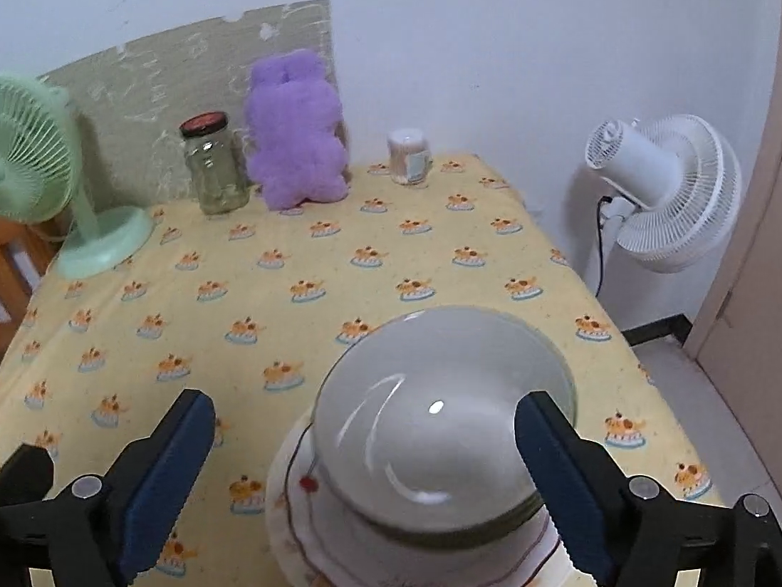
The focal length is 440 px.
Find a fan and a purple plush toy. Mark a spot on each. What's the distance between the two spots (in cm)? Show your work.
Fan: at (673, 168), depth: about 56.4 cm
Purple plush toy: at (293, 110), depth: about 55.2 cm
Offset across the image: about 59.5 cm
Depth offset = 56.4 - 55.2 = 1.2 cm
Distance = sqrt(offset across the image^2 + depth offset^2) = sqrt(59.5^2 + 1.2^2) = 59.5 cm
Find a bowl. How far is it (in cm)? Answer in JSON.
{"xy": [416, 444], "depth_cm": 22.0}
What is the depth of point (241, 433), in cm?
33.8
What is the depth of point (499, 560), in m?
0.200
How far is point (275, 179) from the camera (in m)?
0.583
